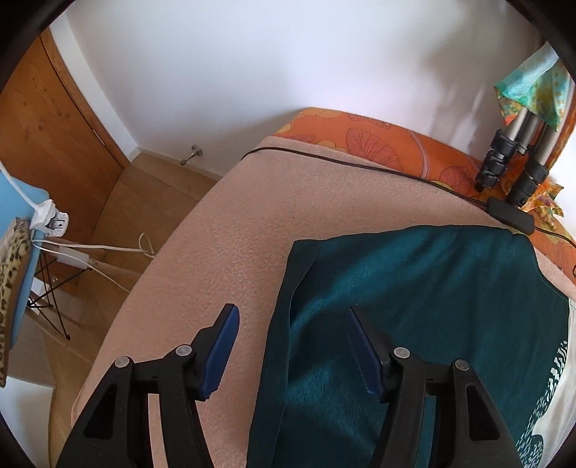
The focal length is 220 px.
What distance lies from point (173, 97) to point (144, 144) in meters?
0.660

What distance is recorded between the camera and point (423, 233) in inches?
6.05

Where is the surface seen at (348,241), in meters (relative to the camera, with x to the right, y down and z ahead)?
(0.042, -0.006, 0.159)

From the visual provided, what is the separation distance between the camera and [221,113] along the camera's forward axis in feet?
1.393

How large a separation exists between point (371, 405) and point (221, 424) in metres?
0.109

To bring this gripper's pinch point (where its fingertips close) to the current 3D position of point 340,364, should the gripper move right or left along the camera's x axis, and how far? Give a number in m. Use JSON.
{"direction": "right", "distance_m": 0.029}

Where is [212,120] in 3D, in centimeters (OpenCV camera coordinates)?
(-19.9, -32.7, 46.4)

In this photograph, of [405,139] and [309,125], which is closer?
[405,139]

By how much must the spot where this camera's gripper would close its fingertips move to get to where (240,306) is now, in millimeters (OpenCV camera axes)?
(-40, 7, 34)

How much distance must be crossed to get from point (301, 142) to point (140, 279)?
0.792 ft

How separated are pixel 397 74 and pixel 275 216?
0.231m

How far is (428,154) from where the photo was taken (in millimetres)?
209

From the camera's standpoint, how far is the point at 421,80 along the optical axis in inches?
6.61

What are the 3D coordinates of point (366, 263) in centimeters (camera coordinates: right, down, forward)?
(5.2, 1.0, 14.6)

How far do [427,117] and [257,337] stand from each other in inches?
12.27

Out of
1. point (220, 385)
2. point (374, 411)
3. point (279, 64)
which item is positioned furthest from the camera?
point (279, 64)

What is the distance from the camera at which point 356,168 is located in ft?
0.680

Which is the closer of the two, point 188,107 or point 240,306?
point 240,306

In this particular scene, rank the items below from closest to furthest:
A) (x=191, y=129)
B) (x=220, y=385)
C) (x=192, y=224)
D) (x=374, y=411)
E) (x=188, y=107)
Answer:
(x=374, y=411) < (x=220, y=385) < (x=192, y=224) < (x=188, y=107) < (x=191, y=129)

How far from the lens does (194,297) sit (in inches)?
6.82

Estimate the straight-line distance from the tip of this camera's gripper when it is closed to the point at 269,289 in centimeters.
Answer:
4.1

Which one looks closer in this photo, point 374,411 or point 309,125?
point 374,411

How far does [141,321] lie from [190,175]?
0.763 metres

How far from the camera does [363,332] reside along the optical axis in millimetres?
88

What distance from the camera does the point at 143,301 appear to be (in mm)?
183

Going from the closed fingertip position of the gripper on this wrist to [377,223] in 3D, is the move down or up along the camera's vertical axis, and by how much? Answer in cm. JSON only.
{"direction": "up", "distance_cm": 5.9}

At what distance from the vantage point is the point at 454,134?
197 mm
